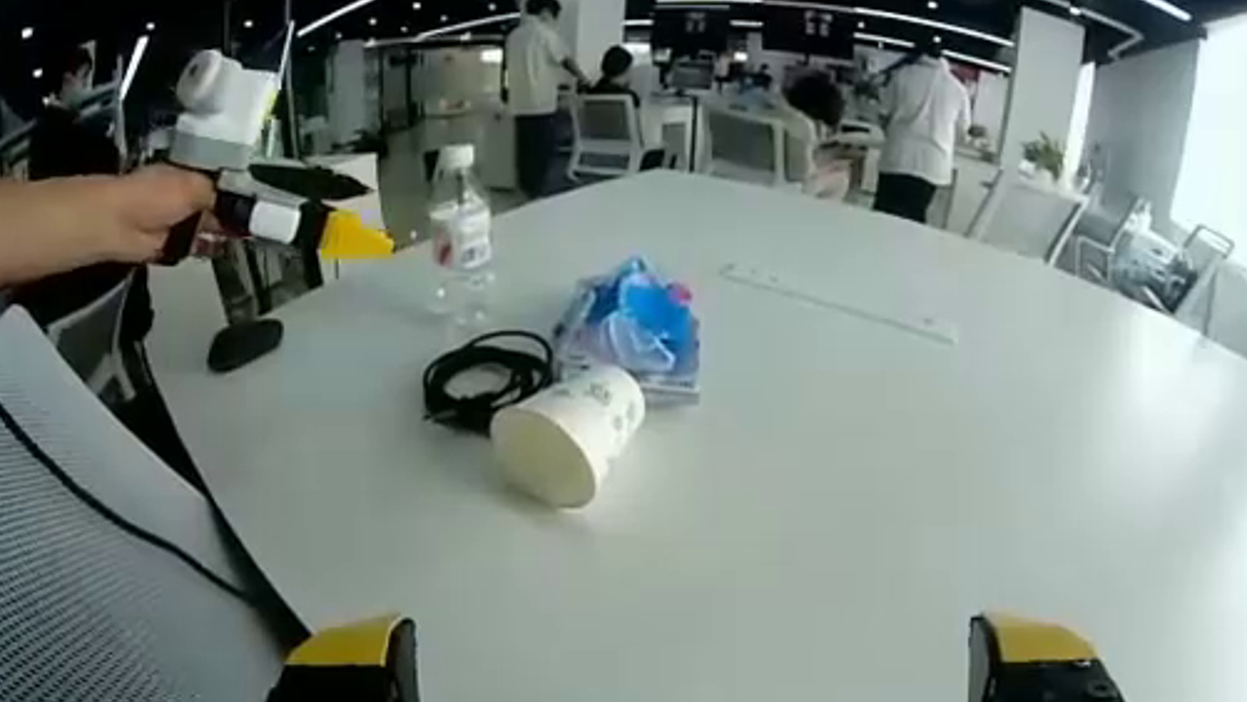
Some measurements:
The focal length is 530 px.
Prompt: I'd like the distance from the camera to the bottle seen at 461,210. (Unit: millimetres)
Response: 442 millimetres from the camera.

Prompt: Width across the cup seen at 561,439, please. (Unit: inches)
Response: 2.6 inches, roughly.

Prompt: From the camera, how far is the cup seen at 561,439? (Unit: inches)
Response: Close to 11.2 inches.

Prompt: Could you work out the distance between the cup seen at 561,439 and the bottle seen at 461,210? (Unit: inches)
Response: The distance is about 11.5 inches.

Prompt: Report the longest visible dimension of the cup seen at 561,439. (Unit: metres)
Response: I'd put the cup seen at 561,439 at 0.097 metres.

